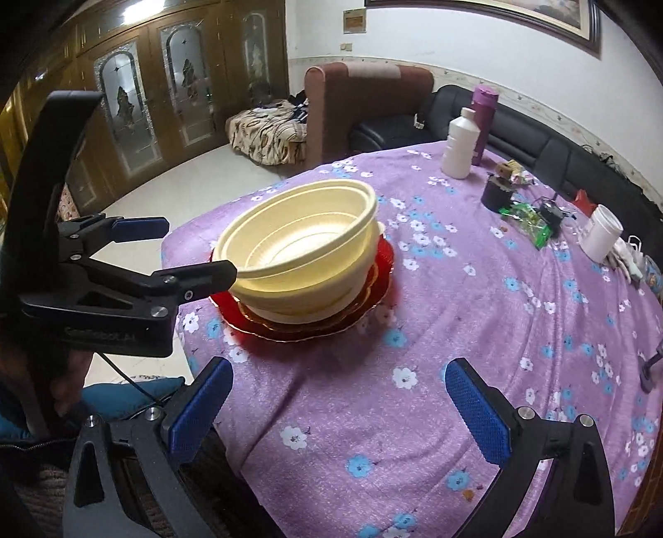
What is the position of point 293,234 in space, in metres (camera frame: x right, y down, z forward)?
(-0.047, -0.054, 0.264)

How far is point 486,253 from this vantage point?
13.36 inches

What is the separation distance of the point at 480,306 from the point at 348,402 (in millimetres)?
199

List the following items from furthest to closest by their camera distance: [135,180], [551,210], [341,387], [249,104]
[249,104]
[135,180]
[551,210]
[341,387]

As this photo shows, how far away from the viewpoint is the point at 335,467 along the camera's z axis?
0.581 feet

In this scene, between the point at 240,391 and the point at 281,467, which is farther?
the point at 240,391

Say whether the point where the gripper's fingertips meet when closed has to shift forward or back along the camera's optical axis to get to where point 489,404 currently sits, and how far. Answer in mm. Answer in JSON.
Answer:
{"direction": "back", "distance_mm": 58}

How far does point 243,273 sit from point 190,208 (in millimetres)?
2032

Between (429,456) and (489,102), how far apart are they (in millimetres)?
684

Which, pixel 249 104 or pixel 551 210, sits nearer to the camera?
pixel 551 210

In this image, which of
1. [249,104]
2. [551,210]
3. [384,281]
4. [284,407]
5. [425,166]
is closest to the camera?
[284,407]

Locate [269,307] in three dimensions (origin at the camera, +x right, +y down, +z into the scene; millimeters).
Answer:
(-52, 17, 188)

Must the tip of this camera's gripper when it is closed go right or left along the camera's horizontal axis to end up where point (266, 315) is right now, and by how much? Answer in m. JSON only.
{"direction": "left", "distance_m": 0.061}

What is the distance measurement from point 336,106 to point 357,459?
1522 mm

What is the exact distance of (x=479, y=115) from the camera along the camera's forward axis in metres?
0.44

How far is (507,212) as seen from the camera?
387 millimetres

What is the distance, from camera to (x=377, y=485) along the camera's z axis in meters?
0.17

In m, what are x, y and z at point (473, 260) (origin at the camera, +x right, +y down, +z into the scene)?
(0.194, -0.035, 0.330)

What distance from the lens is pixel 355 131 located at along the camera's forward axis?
4.358 feet

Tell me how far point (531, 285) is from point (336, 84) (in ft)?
4.42

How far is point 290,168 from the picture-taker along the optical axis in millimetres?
1819

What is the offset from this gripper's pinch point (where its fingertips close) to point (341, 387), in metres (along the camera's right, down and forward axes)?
(0.002, 0.059, 0.096)

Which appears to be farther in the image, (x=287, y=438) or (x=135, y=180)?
(x=135, y=180)

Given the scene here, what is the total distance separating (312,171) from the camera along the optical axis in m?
0.46

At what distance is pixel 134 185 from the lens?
2.05 meters

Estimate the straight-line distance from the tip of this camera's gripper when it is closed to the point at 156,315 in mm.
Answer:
90

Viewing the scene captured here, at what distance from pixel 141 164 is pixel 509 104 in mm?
3469
